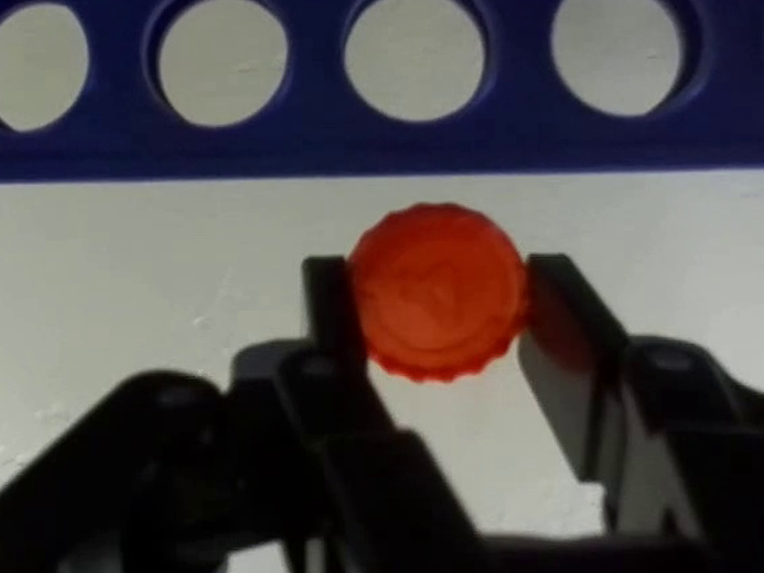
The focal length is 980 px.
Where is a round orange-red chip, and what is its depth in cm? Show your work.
Position in the image: (435, 263)
Edges: (420, 207), (461, 374)
Size in the image = √((461 − 420)² + (374 − 207)²) = 172 px
Physical size ≈ 2.8 cm
Distance = focal length × physical size ÷ size in the image = 980 × 2.8 ÷ 172 = 16.0 cm
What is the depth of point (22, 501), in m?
0.101
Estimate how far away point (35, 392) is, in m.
0.314
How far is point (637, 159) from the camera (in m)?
0.165
